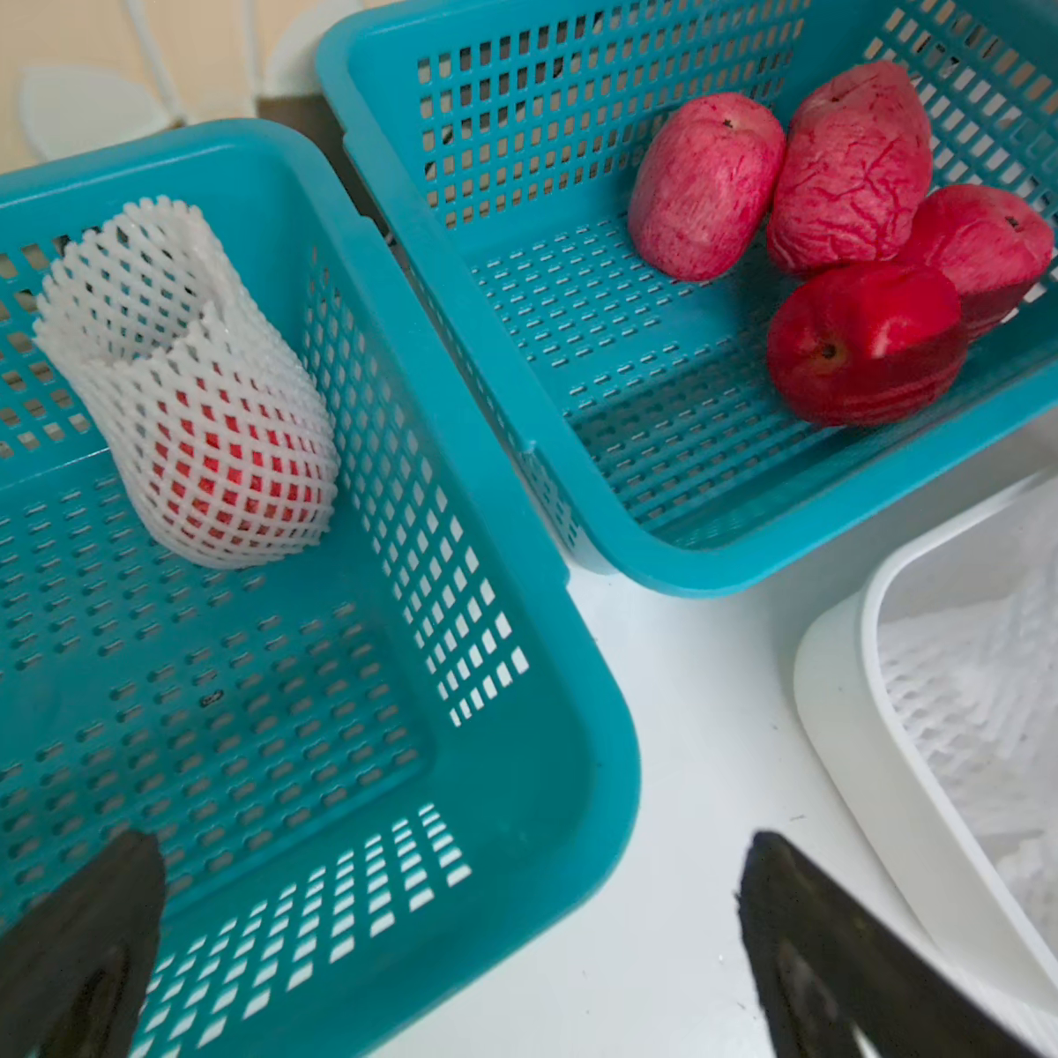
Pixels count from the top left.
object width the apple @ (716, 152) = 6.6 cm
distance camera to the apple @ (716, 152) = 28.4 cm
